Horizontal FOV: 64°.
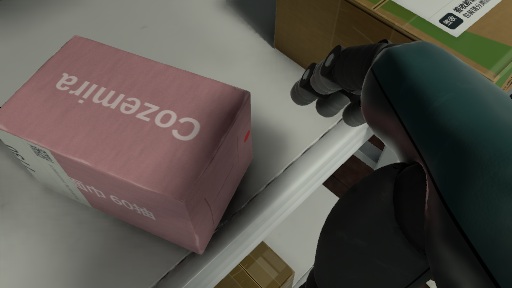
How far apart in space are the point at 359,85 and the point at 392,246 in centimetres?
7.7

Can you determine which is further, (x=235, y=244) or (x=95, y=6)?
(x=95, y=6)

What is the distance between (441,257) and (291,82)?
299 millimetres

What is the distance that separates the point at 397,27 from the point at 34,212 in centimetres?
28.6

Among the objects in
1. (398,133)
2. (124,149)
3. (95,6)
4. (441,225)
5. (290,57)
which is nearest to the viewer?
(441,225)

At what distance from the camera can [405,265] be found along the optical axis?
96 millimetres

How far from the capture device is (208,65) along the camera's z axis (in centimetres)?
38.1

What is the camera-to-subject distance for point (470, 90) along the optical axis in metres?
0.100

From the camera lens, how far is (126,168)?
0.226 m

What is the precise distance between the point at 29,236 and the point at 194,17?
10.03 inches

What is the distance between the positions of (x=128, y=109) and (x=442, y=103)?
0.641 ft

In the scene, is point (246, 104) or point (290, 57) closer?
point (246, 104)

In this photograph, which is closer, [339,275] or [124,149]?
[339,275]

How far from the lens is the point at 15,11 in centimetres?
42.7

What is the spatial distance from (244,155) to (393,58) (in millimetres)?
182

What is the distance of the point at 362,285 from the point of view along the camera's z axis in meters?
0.105

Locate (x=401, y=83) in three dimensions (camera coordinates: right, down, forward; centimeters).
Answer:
(4.1, -1.7, 11.4)

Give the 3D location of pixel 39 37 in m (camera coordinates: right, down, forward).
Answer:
(-0.214, -0.105, 0.404)

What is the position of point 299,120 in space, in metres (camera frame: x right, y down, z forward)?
(0.037, -0.020, 0.344)

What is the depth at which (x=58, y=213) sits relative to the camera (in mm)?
297

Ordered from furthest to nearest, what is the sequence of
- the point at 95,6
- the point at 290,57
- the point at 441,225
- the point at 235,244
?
the point at 95,6, the point at 290,57, the point at 235,244, the point at 441,225

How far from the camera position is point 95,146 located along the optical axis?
0.768 feet

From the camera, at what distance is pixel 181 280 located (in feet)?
0.883
